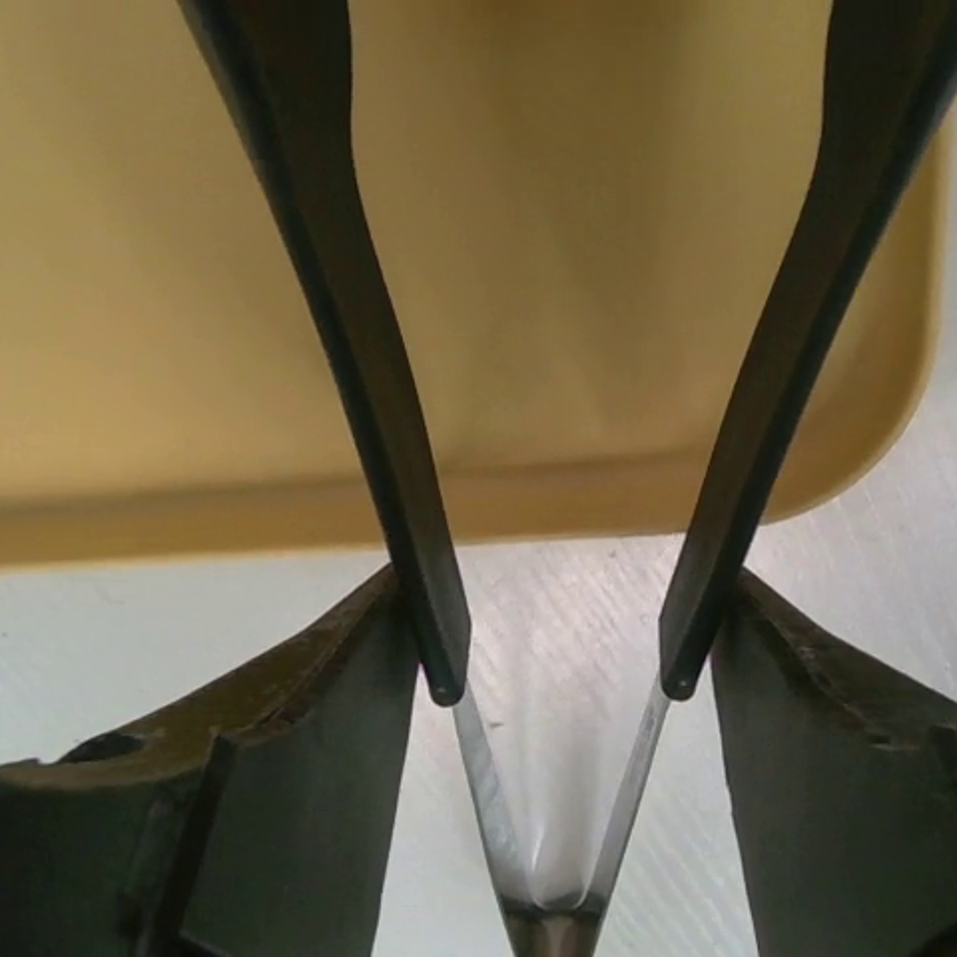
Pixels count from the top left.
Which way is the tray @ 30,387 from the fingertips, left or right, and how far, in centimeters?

Maybe 10.4 centimeters to the left.

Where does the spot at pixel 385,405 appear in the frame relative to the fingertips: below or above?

The spot at pixel 385,405 appears above the fingertips in the frame.

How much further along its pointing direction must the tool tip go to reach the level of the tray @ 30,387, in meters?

0.037 meters along the approach axis.

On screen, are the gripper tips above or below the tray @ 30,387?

In the frame, the gripper tips are below the tray @ 30,387.

